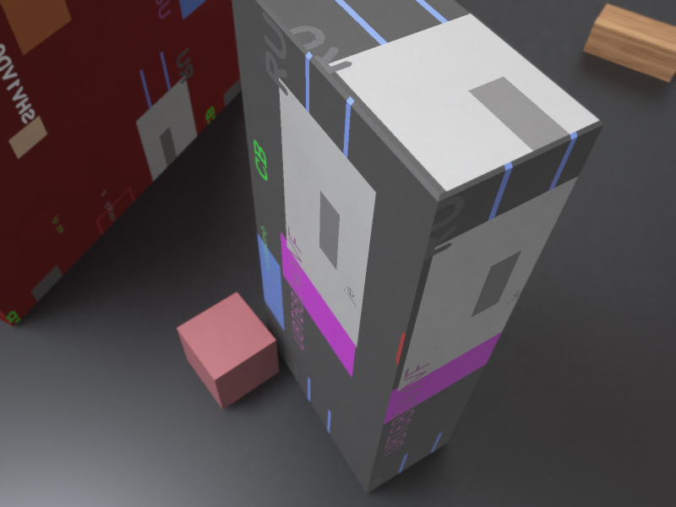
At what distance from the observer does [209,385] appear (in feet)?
0.892

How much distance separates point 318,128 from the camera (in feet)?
0.474

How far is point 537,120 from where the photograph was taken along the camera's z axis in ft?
0.406

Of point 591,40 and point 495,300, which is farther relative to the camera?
point 591,40

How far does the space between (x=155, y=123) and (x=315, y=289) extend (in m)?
0.177

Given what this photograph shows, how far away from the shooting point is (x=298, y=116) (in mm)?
152

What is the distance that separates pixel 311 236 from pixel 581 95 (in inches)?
11.62

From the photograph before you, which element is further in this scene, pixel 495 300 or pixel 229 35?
pixel 229 35

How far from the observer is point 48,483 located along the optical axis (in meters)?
0.254

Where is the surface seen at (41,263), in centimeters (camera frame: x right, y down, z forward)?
(-13.7, 0.4, 29.4)

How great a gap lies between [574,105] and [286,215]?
0.307 ft

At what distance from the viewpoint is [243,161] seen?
14.27 inches

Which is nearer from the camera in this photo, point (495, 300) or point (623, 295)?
point (495, 300)

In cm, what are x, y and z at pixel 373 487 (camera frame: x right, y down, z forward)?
(1.4, 9.3, 25.4)

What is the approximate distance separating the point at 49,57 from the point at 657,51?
0.360 metres

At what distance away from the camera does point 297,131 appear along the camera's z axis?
15.7 cm

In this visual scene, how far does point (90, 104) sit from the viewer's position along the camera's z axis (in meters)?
0.281
